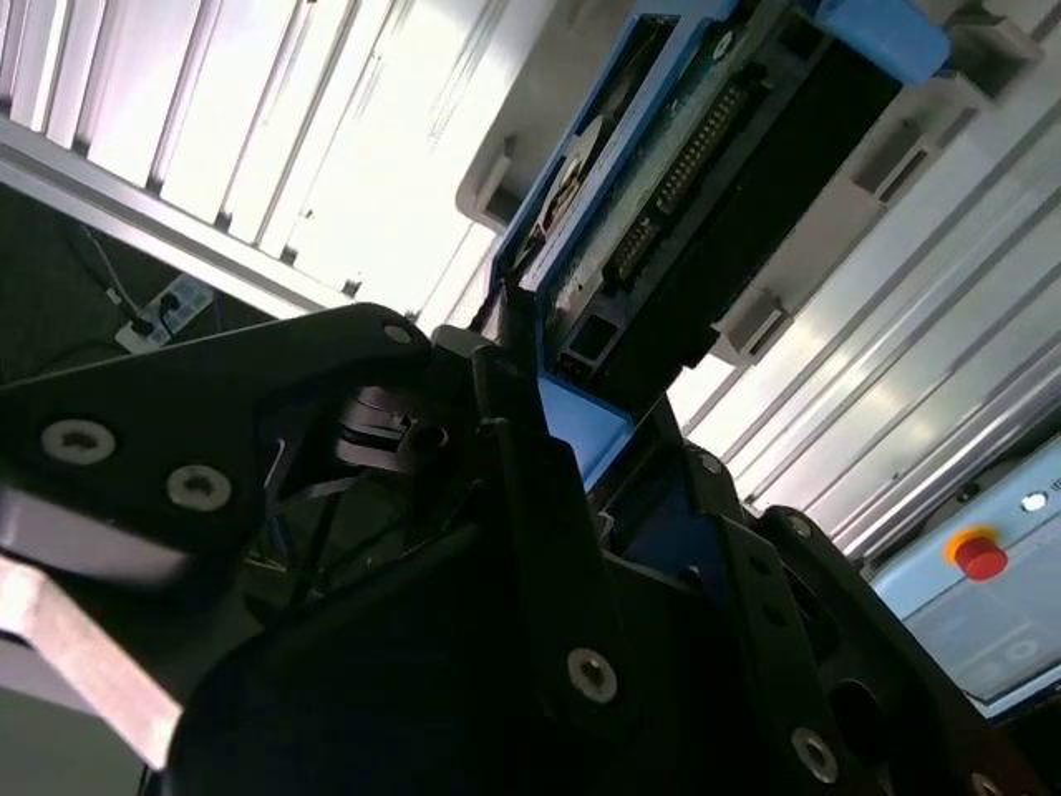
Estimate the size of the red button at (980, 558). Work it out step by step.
Physical size: about 2.9 cm
Endpoints: (964, 543), (996, 574)
Size in pixels = sqrt((996 - 964)^2 + (574 - 543)^2) = 45 px
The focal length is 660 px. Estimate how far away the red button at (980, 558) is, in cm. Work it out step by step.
Depth = focal length * physical size / size in pixels = 660 * 2.9 / 45 = 42.5 cm
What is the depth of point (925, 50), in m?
0.098
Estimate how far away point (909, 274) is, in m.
0.394
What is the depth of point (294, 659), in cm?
6.3
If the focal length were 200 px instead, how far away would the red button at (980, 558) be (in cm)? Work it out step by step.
Depth = focal length * physical size / size in pixels = 200 * 2.9 / 45 = 12.9 cm
